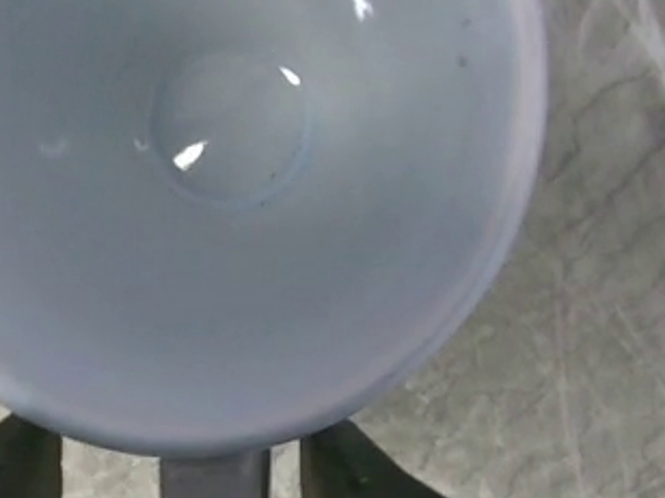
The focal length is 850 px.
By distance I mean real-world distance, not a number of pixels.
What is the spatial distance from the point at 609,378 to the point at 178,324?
0.405 ft

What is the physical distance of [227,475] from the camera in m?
0.111

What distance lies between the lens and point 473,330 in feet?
0.656

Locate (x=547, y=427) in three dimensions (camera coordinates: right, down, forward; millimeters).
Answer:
(49, 42, 203)

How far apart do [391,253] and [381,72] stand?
0.028 metres

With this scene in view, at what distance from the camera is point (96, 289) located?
0.375 feet

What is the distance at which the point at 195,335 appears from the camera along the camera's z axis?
0.112m

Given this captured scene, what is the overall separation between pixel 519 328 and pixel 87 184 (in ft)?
0.367

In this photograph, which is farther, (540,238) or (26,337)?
(540,238)

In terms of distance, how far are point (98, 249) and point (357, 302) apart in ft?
0.129

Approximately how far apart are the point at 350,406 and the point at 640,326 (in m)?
0.117

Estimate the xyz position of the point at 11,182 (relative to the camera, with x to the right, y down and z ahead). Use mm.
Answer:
(-45, -9, 114)

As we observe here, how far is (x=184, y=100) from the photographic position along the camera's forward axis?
148 millimetres

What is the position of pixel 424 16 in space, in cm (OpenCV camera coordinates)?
(1.1, -2.9, 11.1)

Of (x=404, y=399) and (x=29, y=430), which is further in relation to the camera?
(x=404, y=399)

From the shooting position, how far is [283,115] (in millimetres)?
148

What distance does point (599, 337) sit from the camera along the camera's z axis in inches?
7.91

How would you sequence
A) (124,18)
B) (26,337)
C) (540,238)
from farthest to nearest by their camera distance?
(540,238) > (124,18) > (26,337)

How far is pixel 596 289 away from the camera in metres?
0.200

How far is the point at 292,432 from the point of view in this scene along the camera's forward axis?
104 mm

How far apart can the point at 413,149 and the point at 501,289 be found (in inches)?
3.58

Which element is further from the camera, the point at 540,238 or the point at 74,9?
the point at 540,238

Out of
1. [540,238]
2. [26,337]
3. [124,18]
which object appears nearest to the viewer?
[26,337]
